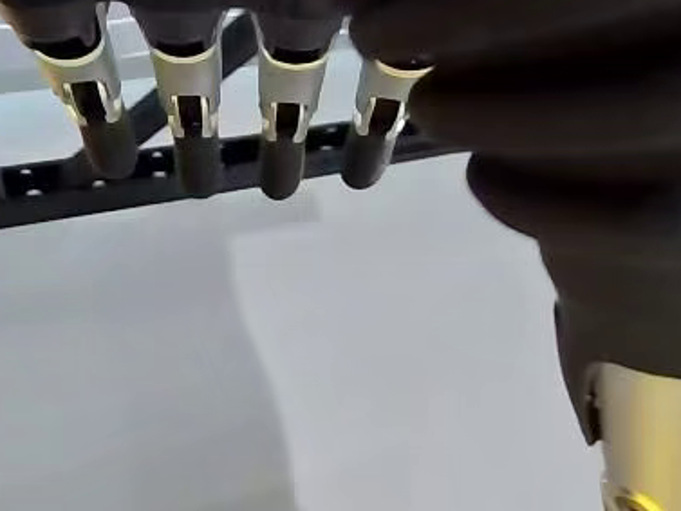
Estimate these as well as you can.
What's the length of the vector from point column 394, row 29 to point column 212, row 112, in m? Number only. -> 0.099
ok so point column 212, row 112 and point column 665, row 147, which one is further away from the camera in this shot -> point column 212, row 112
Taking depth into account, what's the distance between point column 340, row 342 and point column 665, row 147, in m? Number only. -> 0.695
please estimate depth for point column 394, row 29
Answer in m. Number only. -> 0.069
